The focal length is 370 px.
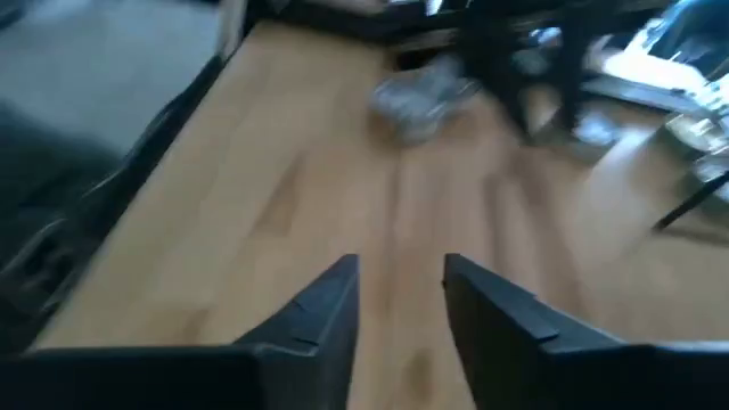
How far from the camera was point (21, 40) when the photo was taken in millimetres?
390

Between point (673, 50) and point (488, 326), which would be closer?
point (488, 326)

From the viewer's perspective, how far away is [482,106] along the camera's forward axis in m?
0.49

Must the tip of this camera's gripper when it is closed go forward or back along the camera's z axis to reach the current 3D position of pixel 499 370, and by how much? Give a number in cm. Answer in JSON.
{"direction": "back", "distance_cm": 3.9}

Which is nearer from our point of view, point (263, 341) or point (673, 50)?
point (263, 341)

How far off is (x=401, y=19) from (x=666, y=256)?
1.405ft

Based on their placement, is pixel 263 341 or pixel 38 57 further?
pixel 38 57

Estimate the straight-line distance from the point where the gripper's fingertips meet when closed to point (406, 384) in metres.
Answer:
0.18

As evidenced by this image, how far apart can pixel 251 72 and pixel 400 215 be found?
0.849 feet

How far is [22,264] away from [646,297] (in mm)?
479

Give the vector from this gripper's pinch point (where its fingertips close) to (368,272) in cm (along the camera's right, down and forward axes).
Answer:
(-1.3, 3.6, 19.4)

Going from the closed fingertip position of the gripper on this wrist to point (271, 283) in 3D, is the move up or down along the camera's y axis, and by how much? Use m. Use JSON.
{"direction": "down", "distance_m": 0.040}

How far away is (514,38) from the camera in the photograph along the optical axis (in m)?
0.22

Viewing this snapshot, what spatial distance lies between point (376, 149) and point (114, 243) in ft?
0.82

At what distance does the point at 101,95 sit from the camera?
1.206ft

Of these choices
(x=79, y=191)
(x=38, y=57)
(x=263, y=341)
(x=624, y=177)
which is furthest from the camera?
(x=624, y=177)

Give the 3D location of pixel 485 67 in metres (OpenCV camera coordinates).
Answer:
(0.070, -0.086, 0.228)

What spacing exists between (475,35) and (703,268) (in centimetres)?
36.6

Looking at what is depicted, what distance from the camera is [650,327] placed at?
1.060ft

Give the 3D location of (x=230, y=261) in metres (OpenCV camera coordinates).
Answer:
(-0.109, 0.043, 0.286)

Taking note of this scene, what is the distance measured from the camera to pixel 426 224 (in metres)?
0.35

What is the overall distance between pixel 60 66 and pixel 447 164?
16.48 inches

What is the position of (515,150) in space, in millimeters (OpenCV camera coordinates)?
(173, -67, 445)

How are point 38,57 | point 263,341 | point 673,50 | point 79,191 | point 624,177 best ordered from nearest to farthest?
point 263,341, point 79,191, point 38,57, point 624,177, point 673,50

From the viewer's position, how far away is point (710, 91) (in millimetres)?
604

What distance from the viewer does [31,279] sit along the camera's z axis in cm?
21.7

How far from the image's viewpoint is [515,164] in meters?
0.43
